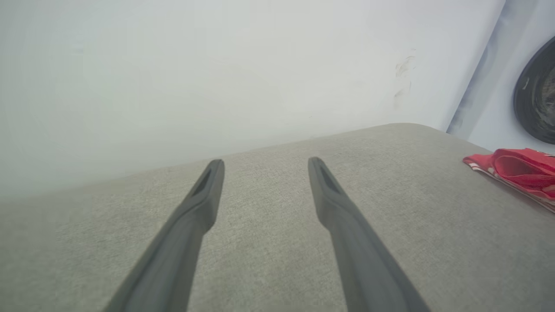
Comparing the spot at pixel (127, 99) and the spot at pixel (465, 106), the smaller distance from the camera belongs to the spot at pixel (127, 99).
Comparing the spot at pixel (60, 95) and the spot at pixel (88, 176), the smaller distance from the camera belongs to the spot at pixel (60, 95).
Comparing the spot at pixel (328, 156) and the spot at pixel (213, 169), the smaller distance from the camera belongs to the spot at pixel (213, 169).
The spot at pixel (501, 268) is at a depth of 189 mm.
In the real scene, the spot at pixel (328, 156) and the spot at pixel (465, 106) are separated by 939 mm, point to point.
